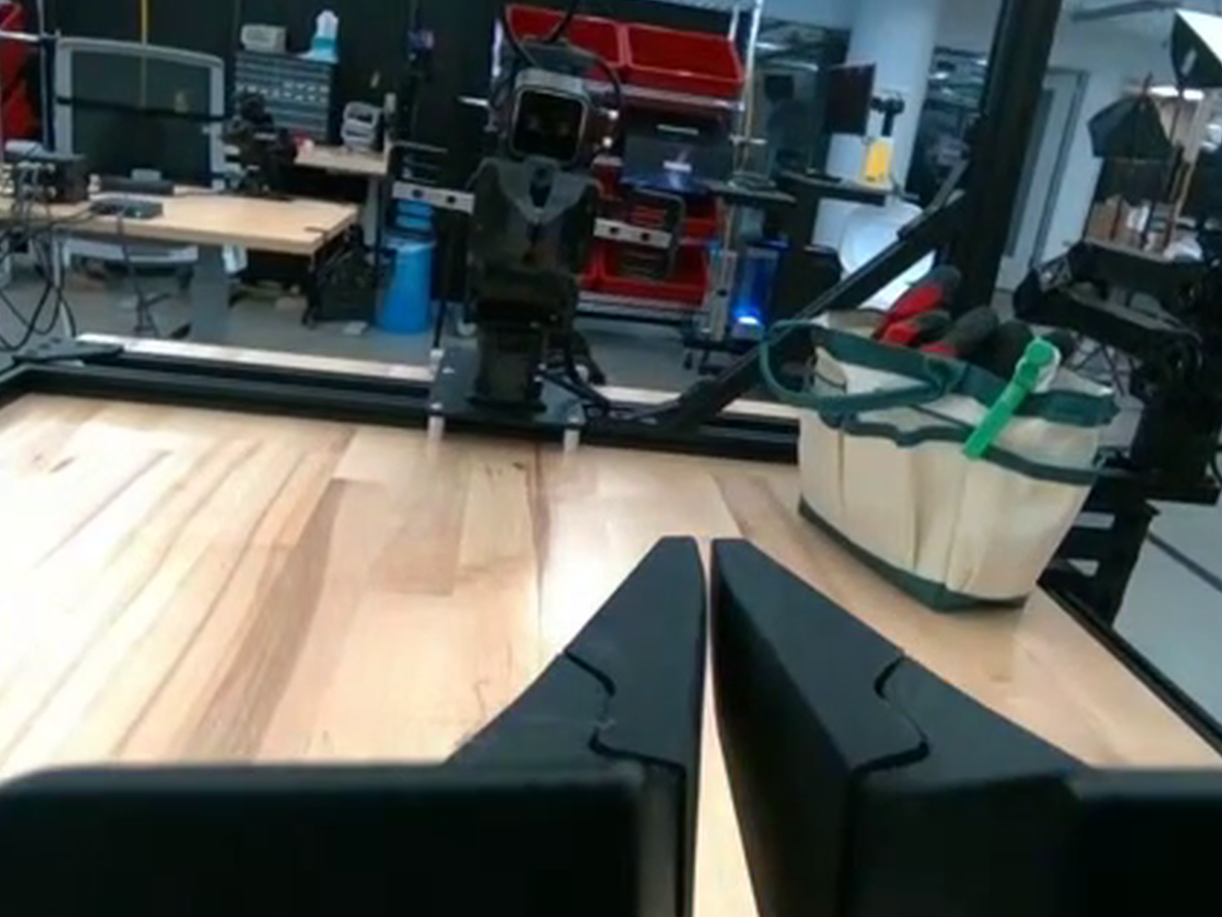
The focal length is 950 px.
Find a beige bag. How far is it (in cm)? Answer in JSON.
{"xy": [955, 519], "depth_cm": 55.4}
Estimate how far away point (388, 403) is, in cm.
76.4
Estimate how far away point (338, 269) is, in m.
2.147
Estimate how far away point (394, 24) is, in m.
4.588
